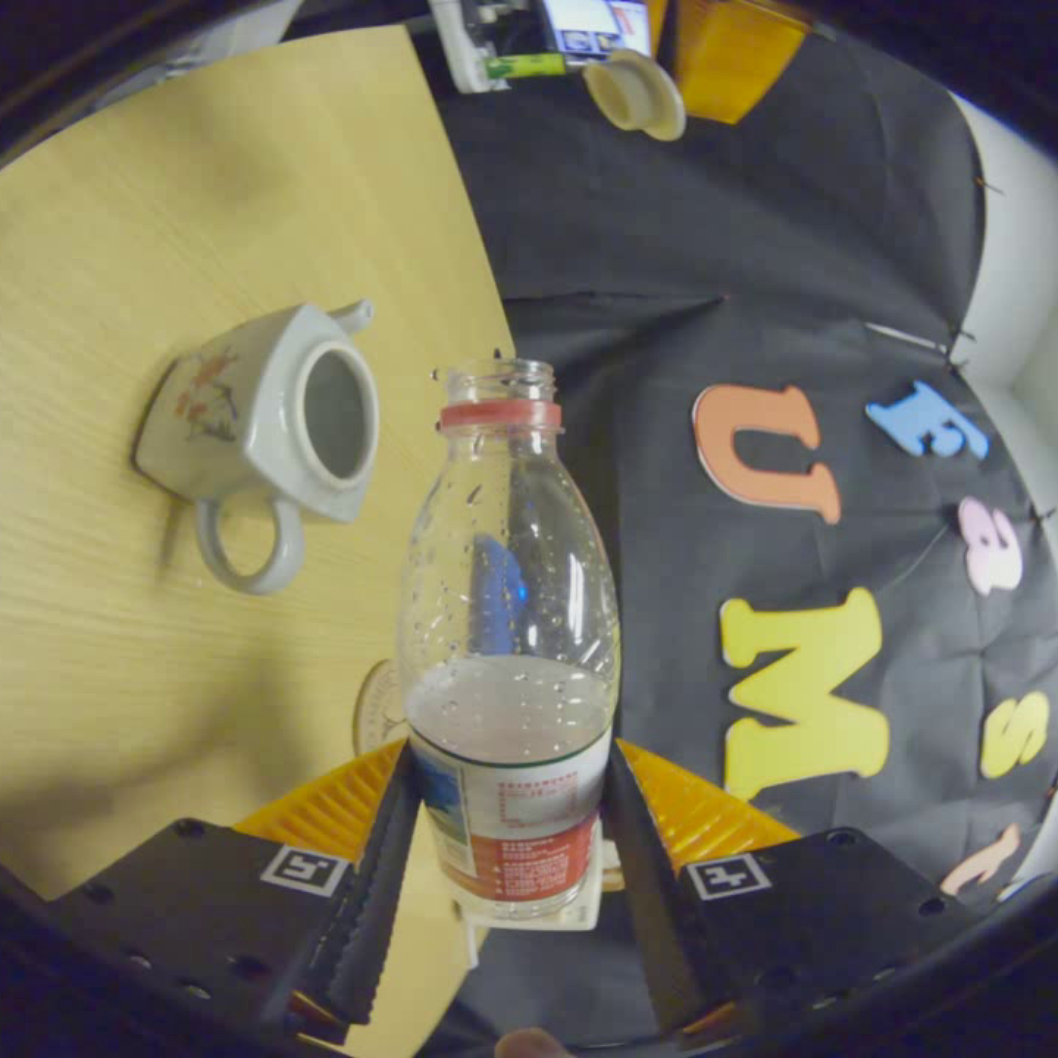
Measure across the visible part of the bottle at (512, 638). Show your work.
Actual size ≈ 5.4 cm
Opposite edges: (398, 638), (617, 638)
Size in the image = 617 − 398 = 219 px
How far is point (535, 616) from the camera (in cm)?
10.4
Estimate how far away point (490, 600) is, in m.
0.103
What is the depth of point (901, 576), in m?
0.673
